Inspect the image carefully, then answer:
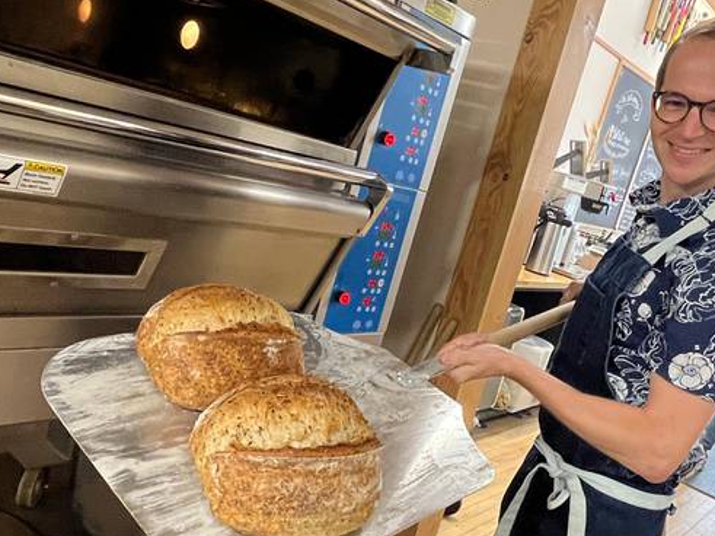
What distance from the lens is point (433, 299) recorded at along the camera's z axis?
2.18m

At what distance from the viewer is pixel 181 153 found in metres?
1.33

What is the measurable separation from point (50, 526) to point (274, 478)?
1421 millimetres

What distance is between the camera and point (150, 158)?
128 centimetres

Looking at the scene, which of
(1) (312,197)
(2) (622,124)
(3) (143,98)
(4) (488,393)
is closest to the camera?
(3) (143,98)

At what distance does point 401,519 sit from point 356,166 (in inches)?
34.8

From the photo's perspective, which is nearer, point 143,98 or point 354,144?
point 143,98

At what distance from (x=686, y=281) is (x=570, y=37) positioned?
1021 millimetres

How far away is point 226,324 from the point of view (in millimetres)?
1332

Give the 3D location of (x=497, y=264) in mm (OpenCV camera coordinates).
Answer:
(408, -10, 1934)

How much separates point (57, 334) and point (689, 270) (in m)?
1.20

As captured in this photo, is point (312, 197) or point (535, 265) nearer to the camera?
point (312, 197)

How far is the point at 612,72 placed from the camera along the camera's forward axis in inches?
191

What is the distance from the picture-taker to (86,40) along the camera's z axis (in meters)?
1.35

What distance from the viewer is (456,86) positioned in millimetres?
1963

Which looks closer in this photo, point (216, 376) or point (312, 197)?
point (216, 376)

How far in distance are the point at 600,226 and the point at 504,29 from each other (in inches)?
150

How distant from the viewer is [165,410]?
1251mm

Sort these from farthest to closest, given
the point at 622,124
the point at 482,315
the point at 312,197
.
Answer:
the point at 622,124 → the point at 482,315 → the point at 312,197

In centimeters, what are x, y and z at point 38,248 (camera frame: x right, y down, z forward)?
(-58, -3, 132)

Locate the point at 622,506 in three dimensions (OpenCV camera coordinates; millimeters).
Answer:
(477, 430, 1161)

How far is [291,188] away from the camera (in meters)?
1.52

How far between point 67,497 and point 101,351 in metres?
1.20
